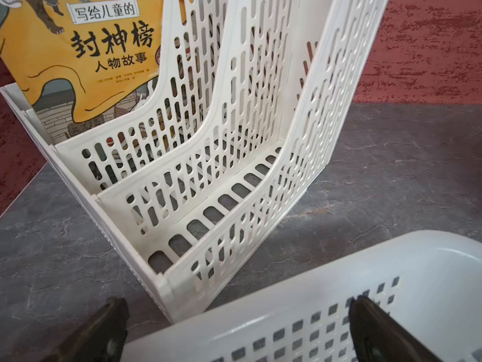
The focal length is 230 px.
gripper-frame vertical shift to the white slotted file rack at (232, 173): 4 cm down
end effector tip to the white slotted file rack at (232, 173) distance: 20 cm
